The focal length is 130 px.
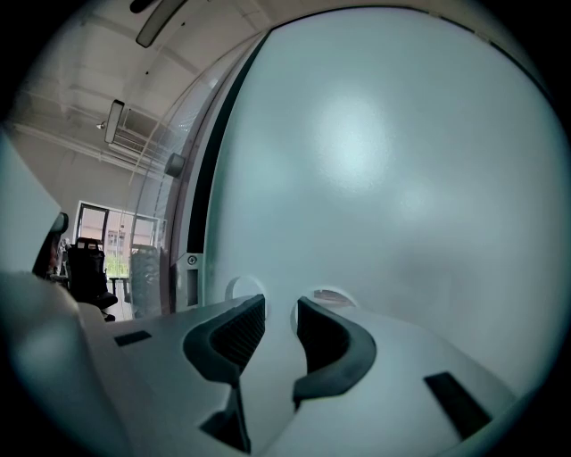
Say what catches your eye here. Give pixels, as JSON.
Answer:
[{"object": "round white fitting", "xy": [234, 288]}]

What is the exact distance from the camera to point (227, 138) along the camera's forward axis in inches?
6.63
